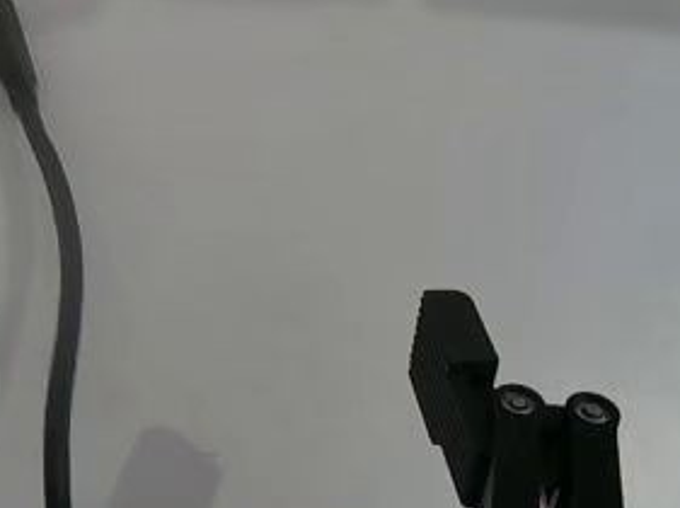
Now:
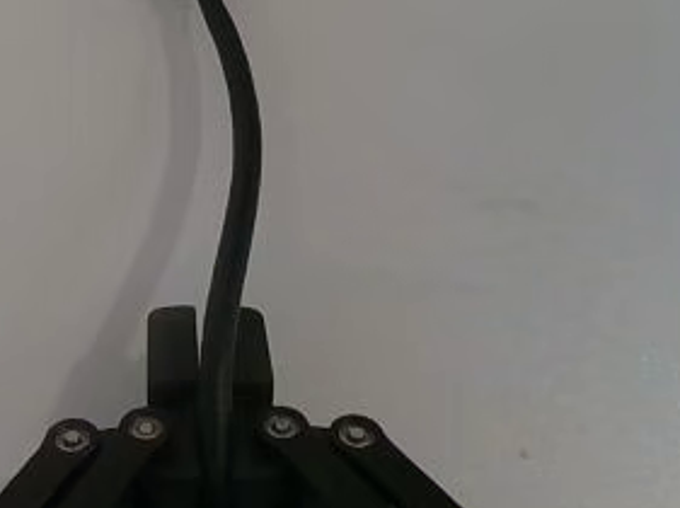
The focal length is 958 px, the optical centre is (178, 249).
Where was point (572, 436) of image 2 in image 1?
[331, 493]
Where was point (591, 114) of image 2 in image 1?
[354, 218]
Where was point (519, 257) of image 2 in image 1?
[292, 344]
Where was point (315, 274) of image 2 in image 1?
[124, 367]
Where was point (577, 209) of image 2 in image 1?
[340, 300]
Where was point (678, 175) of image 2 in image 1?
[422, 267]
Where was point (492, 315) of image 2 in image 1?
[269, 395]
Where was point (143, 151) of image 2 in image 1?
out of view
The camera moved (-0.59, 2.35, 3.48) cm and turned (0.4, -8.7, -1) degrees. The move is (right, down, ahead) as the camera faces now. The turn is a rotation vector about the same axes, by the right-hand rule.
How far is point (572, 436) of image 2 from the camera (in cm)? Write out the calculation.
In image 1: (331, 493)
Lens distortion: small
With the camera's turn undone = (331, 493) rotated by (-0.4, 8.7, 1) degrees = (481, 513)
Parallax in x = 481 - 572 = -91 px
Pixels from centre = 481 - 178 = 303 px
Depth = (focal length × move right - pixels from centre × move ahead) / parallax = (958 × (-0.59) - 303 × 3.48) / (-91) = (-565.22 - 1054.44) / (-91) = -1619.66 / (-91) = 17.8 cm
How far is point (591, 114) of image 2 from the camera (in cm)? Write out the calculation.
In image 1: (354, 218)
Lens distortion: small
With the camera's turn undone = (354, 218) rotated by (-0.4, 8.7, 1) degrees = (510, 228)
Parallax in y = 228 - 114 = 114 px
Pixels from centre = 228 - 249 = -21 px
Depth = (focal length × move down - pixels from centre × move ahead) / parallax = (958 × 2.35 - (-21) × 3.48) / 114 = (2251.3 - (-73.08)) / 114 = 2324.38 / 114 = 20.4 cm
